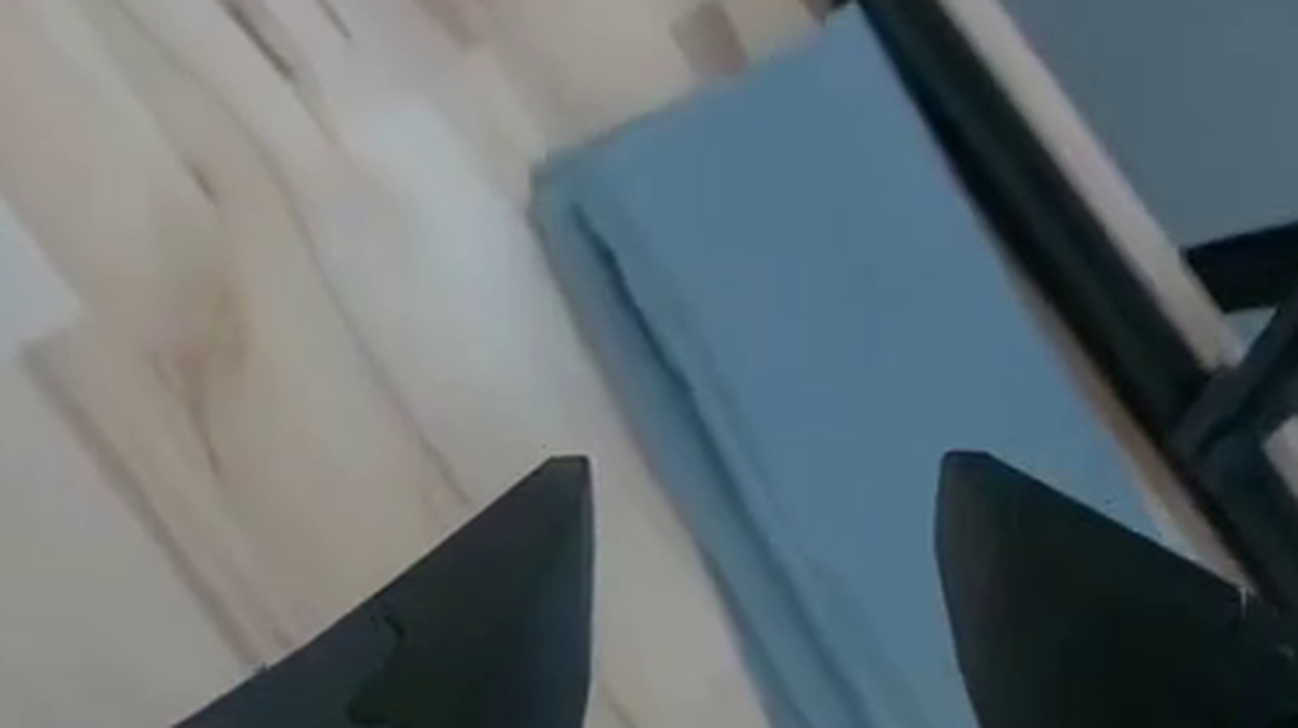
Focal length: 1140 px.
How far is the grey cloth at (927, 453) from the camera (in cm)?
33.7
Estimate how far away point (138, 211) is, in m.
0.308
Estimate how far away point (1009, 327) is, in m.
0.332
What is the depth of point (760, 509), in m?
0.310
